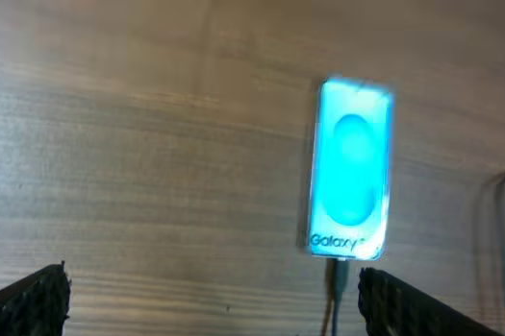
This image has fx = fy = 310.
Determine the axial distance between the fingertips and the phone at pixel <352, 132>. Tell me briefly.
The approach depth from the fingertips to the phone at pixel <352, 132> is about 18.0 cm.
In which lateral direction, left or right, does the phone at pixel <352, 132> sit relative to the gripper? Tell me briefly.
From the hand's current position, the phone at pixel <352, 132> is to the right.
